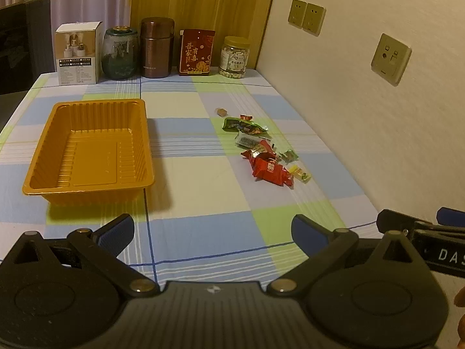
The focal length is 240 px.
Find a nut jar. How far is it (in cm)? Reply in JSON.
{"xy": [235, 58], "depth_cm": 78.9}
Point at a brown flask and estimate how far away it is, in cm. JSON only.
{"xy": [157, 48], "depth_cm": 69.8}
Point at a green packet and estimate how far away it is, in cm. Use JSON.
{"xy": [242, 124], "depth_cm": 57.1}
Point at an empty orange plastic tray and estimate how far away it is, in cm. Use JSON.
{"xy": [90, 147], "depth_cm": 46.7}
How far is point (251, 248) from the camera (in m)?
0.352
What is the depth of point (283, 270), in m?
0.327
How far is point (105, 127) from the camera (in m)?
0.518
